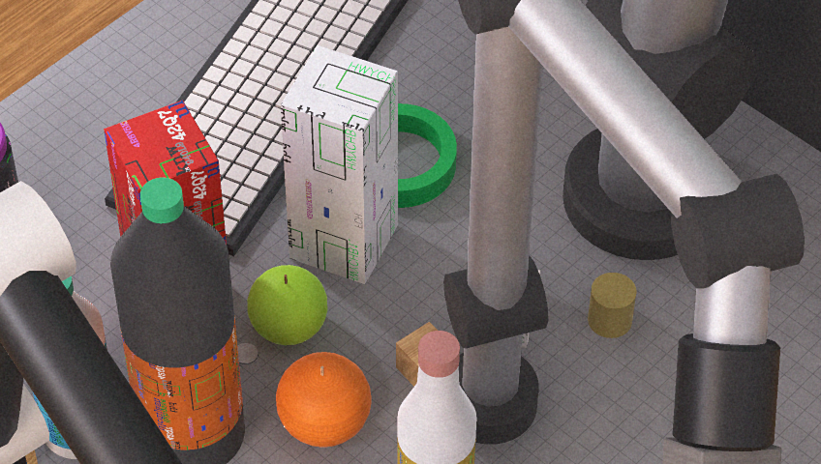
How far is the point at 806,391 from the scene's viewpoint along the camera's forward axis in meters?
1.885

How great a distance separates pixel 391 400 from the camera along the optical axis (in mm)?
1877

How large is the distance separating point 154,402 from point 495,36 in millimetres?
450

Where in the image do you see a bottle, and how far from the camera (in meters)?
(437, 408), 1.661 meters

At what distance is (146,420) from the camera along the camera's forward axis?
1.321m

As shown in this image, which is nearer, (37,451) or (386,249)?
(37,451)

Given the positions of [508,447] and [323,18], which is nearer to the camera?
[508,447]

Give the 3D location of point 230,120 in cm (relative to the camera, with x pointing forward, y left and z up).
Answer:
(204.5, 16.3, 10.2)

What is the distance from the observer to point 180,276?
5.378ft

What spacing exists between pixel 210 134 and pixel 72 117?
13.5cm

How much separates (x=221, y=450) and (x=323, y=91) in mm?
303

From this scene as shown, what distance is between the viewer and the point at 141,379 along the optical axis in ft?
5.700

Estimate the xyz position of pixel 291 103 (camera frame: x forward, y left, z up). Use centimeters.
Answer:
(180.8, 9.5, 10.3)

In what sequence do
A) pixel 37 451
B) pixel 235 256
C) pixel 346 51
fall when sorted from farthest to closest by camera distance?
pixel 346 51 → pixel 235 256 → pixel 37 451

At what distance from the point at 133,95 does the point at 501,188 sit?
1.903 feet

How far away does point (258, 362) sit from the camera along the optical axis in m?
1.900

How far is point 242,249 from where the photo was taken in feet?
6.478

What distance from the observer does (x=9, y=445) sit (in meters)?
1.599
